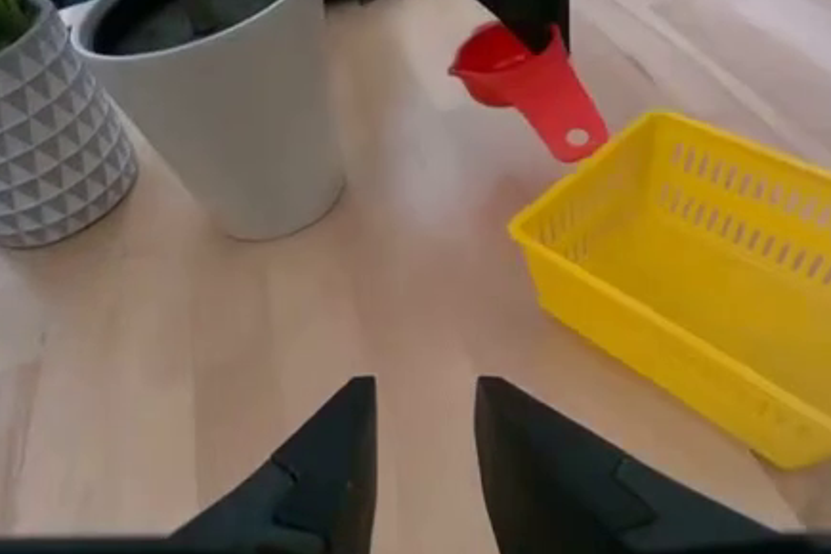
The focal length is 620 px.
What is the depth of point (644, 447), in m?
0.263
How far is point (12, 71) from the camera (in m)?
0.358
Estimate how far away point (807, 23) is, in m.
0.437
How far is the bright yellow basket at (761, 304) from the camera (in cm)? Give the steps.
Physical size ~ 11.5 cm
Edge pixels: (667, 390), (817, 166)
Apparent size = sqrt((817 - 667)**2 + (390 - 166)**2) = 270 px
Distance = focal length * physical size / apparent size = 620 * 11.5 / 270 = 26.4 cm
